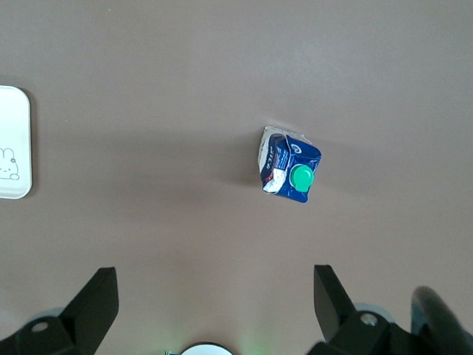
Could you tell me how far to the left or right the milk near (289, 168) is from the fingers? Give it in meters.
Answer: right: 0.082
